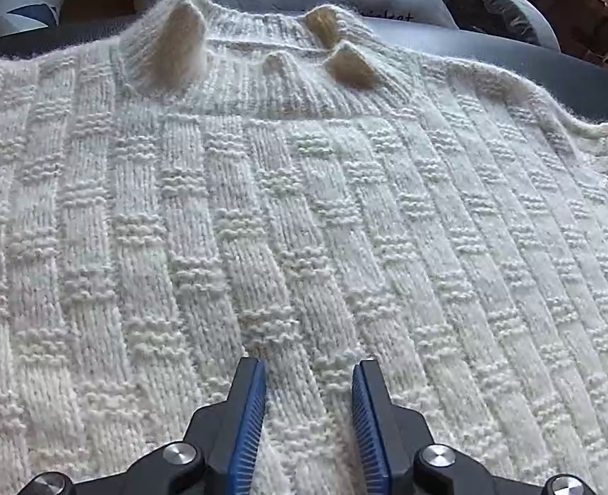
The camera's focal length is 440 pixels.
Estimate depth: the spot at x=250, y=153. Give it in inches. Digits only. 6.8
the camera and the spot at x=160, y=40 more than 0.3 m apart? No
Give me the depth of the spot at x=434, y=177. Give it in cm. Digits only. 19.1
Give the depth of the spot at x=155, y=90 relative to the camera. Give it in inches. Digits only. 7.0
